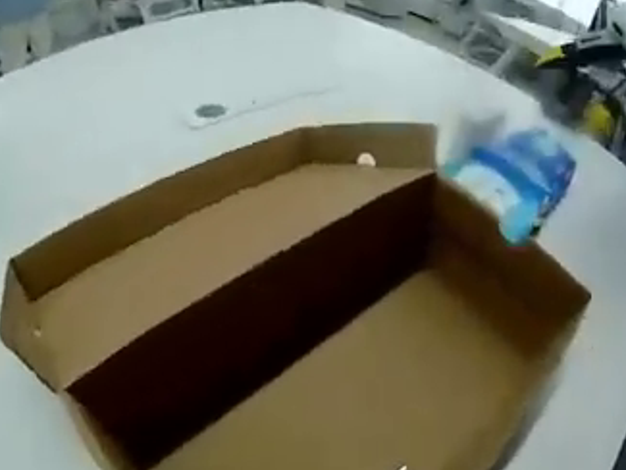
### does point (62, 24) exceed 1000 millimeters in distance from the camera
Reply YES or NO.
YES

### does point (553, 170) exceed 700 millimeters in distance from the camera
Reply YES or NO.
NO

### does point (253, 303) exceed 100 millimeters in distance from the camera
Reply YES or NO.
YES

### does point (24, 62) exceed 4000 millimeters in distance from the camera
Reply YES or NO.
NO

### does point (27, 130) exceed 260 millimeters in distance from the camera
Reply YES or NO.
YES

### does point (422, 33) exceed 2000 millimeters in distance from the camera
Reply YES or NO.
YES

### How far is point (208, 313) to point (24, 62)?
Around 2773 millimeters.

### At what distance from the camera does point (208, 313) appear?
Around 201 millimeters.

